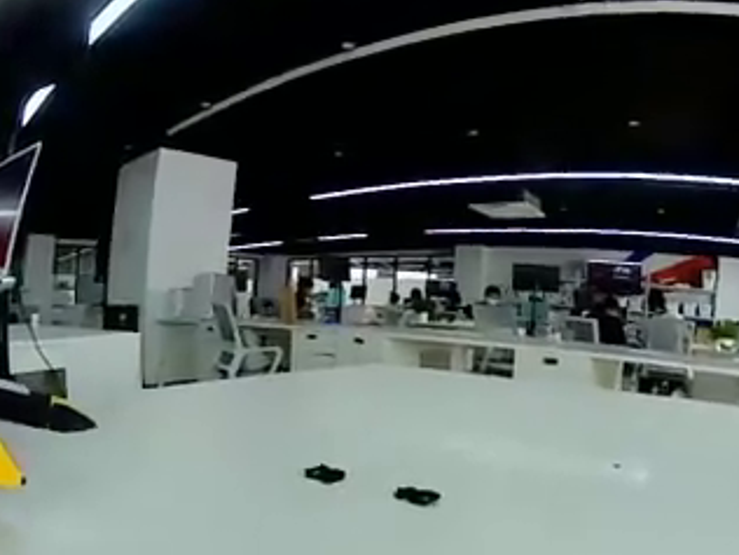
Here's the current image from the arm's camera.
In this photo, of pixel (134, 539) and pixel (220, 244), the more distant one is pixel (220, 244).
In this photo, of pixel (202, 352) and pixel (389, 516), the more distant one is pixel (202, 352).
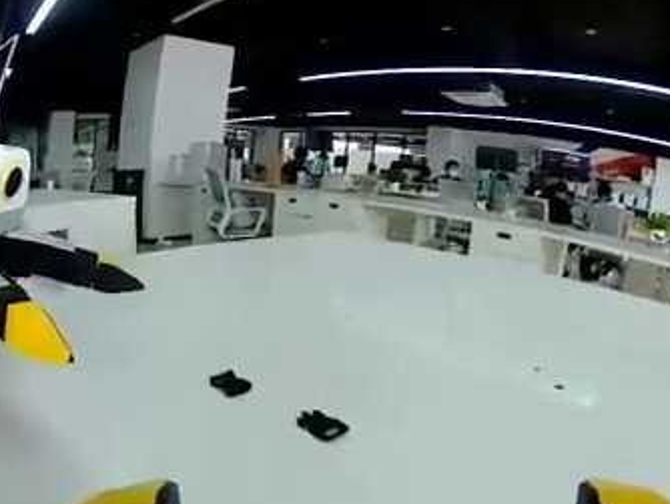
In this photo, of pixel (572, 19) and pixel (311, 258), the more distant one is pixel (572, 19).
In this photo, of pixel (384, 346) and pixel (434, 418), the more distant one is pixel (384, 346).
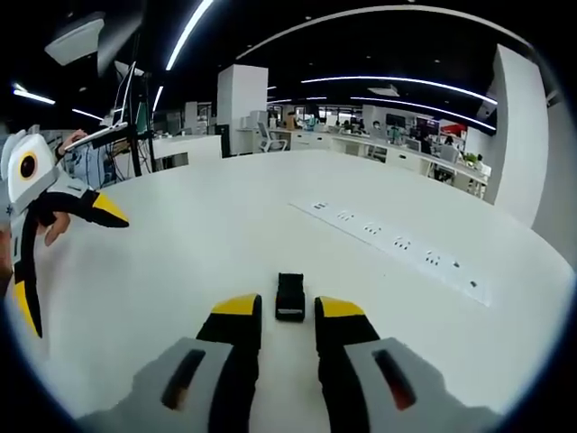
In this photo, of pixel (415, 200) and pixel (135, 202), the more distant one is pixel (415, 200).
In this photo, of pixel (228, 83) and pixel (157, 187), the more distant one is pixel (228, 83).
